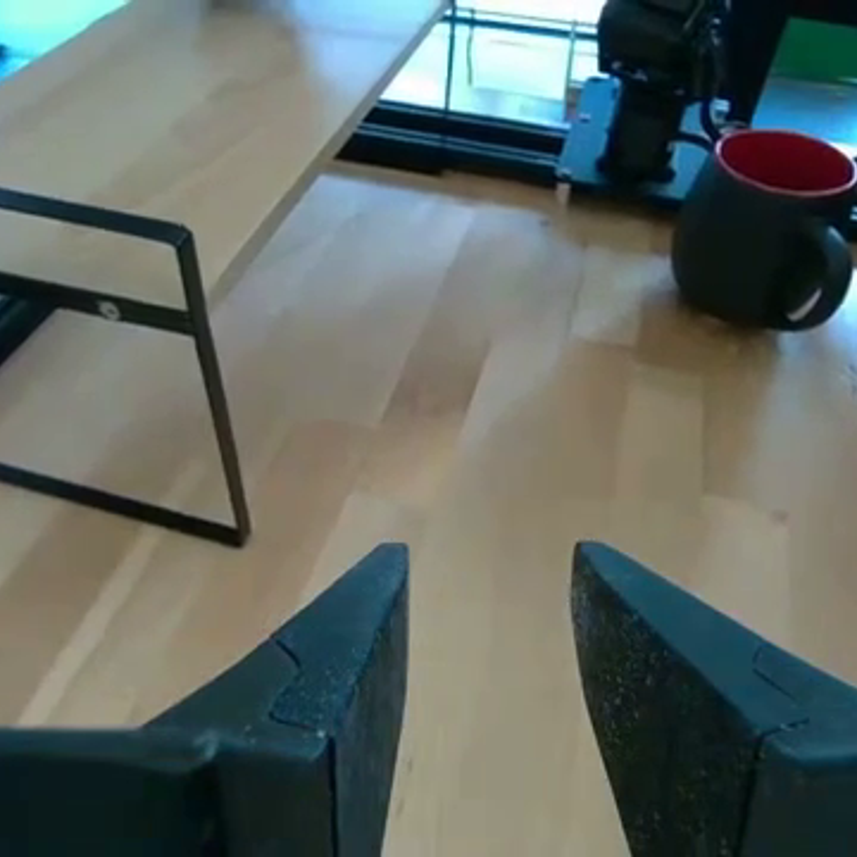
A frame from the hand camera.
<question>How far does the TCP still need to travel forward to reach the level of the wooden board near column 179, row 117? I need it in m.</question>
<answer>about 0.335 m</answer>
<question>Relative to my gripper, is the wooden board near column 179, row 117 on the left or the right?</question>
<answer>left</answer>
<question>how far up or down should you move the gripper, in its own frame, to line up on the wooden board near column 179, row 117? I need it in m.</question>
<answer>up: 0.075 m</answer>
